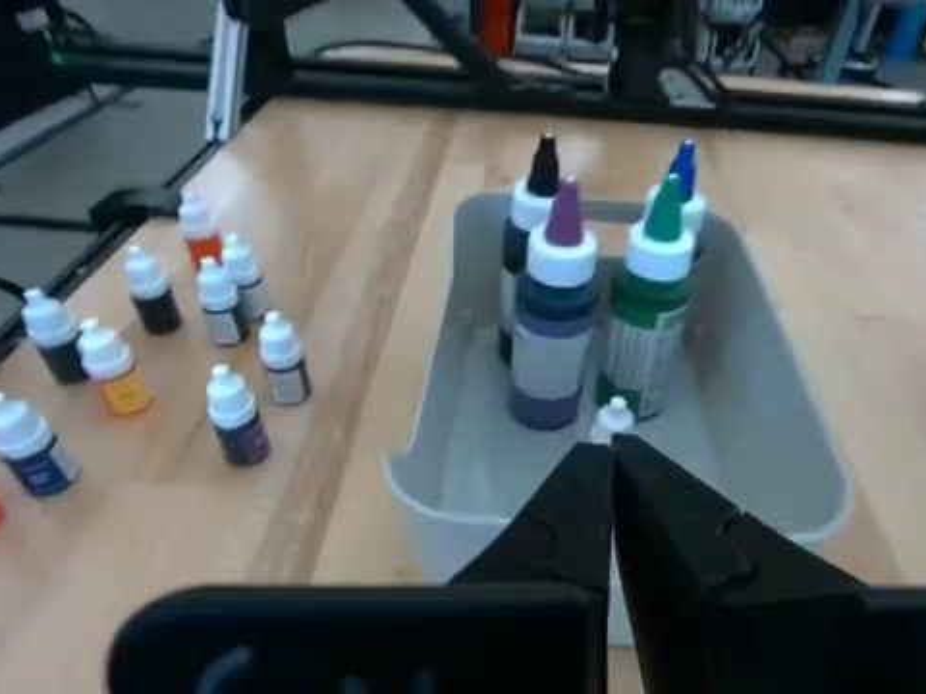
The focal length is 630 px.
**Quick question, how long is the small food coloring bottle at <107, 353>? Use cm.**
4.7

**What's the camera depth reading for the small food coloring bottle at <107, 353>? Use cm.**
26.8

